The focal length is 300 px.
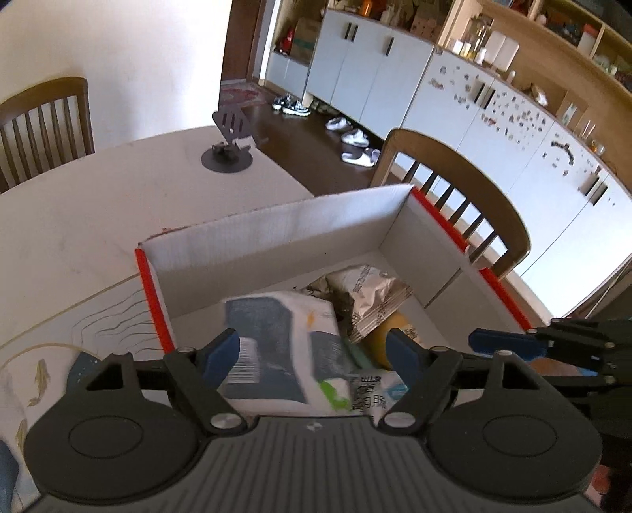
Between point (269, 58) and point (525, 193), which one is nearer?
point (525, 193)

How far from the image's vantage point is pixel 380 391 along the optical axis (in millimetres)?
233

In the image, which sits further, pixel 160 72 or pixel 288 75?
pixel 288 75

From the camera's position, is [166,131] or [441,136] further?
[441,136]

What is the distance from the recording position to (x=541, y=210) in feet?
4.24

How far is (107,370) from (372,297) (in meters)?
0.23

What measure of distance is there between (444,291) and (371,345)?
109 mm

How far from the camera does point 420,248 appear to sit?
32.1 cm

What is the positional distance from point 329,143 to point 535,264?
166.7 cm

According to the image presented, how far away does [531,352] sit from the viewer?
0.553 feet

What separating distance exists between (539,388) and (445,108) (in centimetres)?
186.3

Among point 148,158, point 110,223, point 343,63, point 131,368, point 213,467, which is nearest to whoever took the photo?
point 213,467

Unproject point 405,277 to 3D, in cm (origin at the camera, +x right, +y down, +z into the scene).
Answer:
(11.3, 1.7, 35.3)

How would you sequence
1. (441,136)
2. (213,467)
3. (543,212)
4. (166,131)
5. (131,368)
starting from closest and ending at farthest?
(213,467), (131,368), (166,131), (543,212), (441,136)

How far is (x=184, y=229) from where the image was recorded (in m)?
0.19

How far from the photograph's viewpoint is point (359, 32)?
1.61m

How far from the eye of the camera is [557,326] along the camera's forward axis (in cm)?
16.3

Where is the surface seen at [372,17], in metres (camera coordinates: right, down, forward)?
(0.449, -1.885, 1.645)

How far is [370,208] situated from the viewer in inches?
11.77

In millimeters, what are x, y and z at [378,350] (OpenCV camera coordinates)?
(60, 79, 259)

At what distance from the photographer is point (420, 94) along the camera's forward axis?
1552 mm

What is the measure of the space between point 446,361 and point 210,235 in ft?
0.59

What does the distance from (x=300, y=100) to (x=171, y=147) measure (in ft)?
7.51
